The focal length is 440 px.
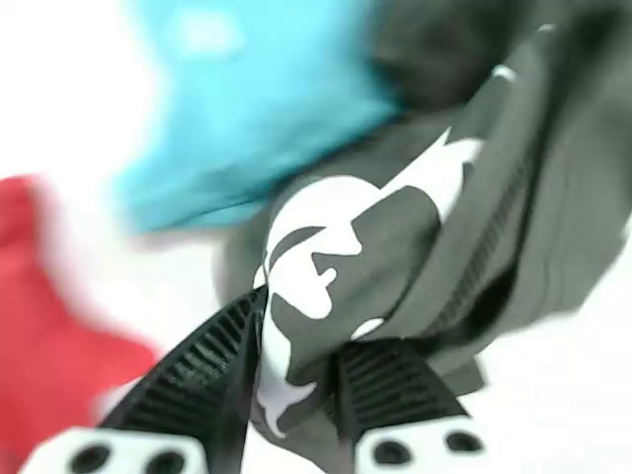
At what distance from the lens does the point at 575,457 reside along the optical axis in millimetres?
243

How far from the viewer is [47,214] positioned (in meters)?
0.22

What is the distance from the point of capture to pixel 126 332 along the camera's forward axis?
0.780 feet

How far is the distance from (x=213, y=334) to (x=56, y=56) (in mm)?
169

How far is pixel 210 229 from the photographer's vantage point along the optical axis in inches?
8.75

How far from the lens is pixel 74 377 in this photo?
0.22 metres

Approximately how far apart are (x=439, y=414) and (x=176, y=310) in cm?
18.0

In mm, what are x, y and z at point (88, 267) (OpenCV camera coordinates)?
(-117, 15, 230)

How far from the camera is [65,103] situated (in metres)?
0.21

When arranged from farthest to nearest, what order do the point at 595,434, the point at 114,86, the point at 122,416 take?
the point at 595,434 > the point at 114,86 > the point at 122,416

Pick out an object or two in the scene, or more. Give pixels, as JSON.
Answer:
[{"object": "white graphic", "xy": [330, 246]}, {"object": "dark shirt", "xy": [514, 197]}]

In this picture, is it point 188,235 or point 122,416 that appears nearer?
point 122,416

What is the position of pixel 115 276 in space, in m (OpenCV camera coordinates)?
(-0.103, 0.021, 0.231)

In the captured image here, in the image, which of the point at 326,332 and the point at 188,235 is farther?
the point at 188,235

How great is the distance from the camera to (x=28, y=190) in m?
0.22

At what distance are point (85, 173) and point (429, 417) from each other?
19.8cm

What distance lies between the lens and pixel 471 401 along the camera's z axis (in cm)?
23.8

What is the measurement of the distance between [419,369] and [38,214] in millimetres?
209
